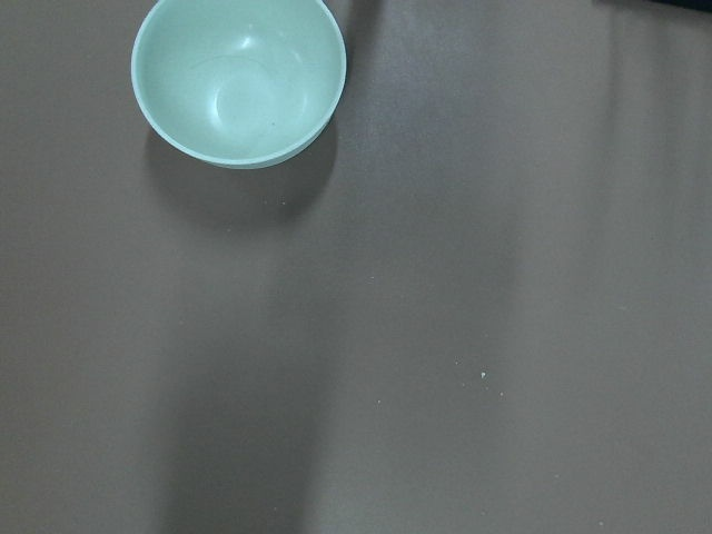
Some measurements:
the spot at pixel [377, 373] distance from viewpoint - 0.348 m.
the spot at pixel [600, 96] observed depth - 0.386 m.
camera range to the spot at pixel [213, 383] - 0.345 m.
d(the spot at pixel [600, 96], the spot at pixel [457, 415]) - 0.259 m.
camera range to the spot at pixel [487, 260] - 0.363 m.
the spot at pixel [215, 118] camera distance - 0.370 m.
the spot at pixel [566, 201] camera range - 0.372 m.
viewer distance to the spot at pixel [457, 415] - 0.345 m.
